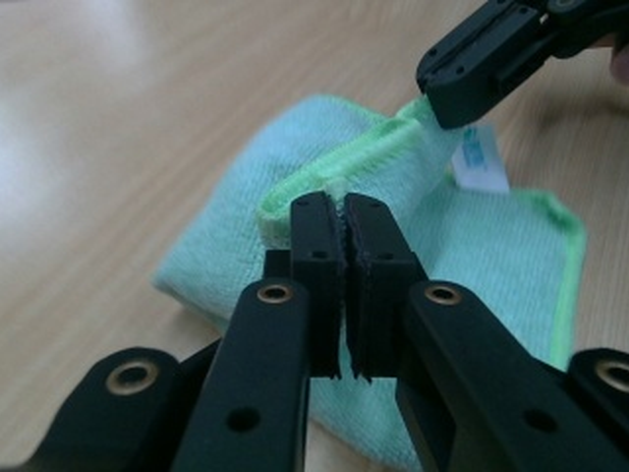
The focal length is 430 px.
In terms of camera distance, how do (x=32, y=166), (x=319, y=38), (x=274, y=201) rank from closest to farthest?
(x=274, y=201) → (x=32, y=166) → (x=319, y=38)

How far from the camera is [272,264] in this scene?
0.093m

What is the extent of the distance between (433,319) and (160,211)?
0.160m

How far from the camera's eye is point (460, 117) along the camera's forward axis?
0.151 metres

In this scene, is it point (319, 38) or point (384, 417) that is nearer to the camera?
point (384, 417)

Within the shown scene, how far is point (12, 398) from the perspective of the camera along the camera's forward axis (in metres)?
0.143

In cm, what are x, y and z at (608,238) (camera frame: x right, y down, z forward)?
(12.2, 0.1, 17.8)

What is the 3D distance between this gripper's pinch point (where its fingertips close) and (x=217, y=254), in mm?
42

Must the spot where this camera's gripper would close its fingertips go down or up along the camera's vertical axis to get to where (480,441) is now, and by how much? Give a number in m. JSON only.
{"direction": "down", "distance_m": 0.022}

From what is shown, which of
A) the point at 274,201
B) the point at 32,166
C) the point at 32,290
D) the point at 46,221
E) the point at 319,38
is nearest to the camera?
the point at 274,201

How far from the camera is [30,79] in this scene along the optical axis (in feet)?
0.888

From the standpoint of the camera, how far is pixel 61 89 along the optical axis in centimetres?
26.2

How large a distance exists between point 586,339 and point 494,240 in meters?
0.049

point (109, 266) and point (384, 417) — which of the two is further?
point (109, 266)

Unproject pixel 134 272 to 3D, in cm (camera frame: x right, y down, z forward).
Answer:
(-7.4, 1.5, 17.4)

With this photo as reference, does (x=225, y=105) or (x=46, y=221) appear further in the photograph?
(x=225, y=105)

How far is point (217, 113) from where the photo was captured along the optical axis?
0.791ft

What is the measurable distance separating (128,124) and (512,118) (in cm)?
21.0

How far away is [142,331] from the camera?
0.158 m

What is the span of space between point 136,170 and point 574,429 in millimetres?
212

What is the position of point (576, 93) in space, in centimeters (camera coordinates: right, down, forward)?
(14.8, -8.1, 24.2)

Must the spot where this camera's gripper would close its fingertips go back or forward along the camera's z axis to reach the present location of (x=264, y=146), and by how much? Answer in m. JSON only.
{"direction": "forward", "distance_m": 0.052}

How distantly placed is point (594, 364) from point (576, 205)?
6.26 inches

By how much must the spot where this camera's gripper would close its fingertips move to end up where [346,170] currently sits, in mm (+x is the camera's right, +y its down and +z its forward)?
(2, -21, 13)

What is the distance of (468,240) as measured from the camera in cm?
17.9

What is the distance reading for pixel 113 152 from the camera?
22.3 centimetres
